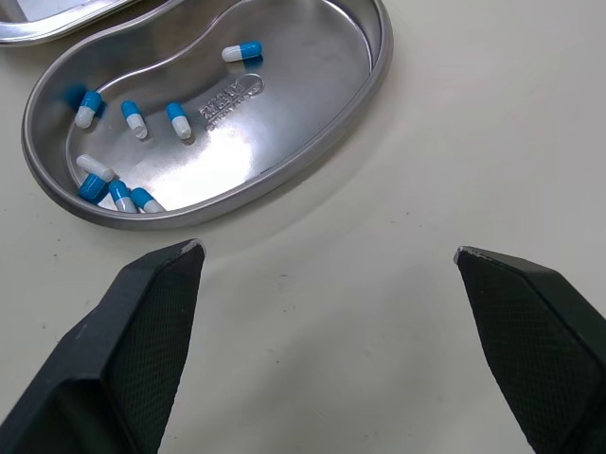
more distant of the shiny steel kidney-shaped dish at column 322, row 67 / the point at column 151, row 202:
The shiny steel kidney-shaped dish at column 322, row 67.
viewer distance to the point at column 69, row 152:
17.6cm.
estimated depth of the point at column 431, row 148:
17.7cm.
